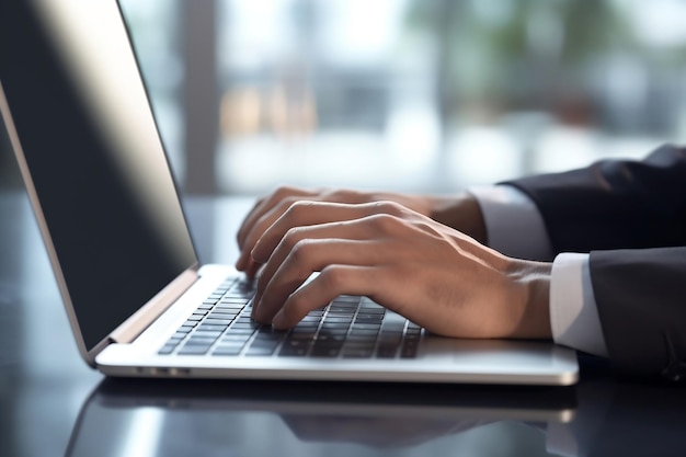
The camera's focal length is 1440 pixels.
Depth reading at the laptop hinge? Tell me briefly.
Roughly 83.4cm from the viewpoint.
